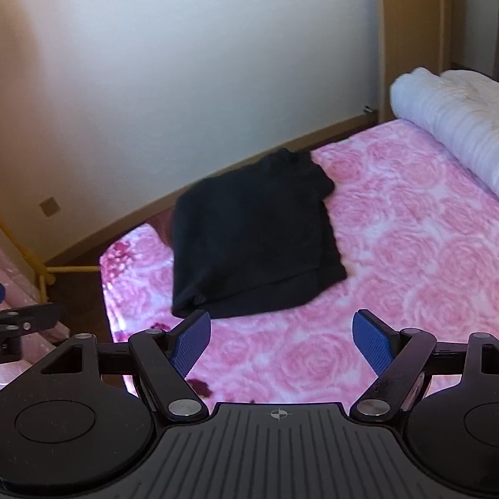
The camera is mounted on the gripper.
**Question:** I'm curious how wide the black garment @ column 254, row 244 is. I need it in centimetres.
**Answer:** Approximately 30.0 cm.

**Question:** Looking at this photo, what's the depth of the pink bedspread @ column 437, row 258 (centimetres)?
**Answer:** Approximately 53.6 cm.

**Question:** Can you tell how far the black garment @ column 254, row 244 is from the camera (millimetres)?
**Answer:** Approximately 557 mm.

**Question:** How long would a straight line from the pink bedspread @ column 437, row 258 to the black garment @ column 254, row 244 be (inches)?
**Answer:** Approximately 13.2 in.

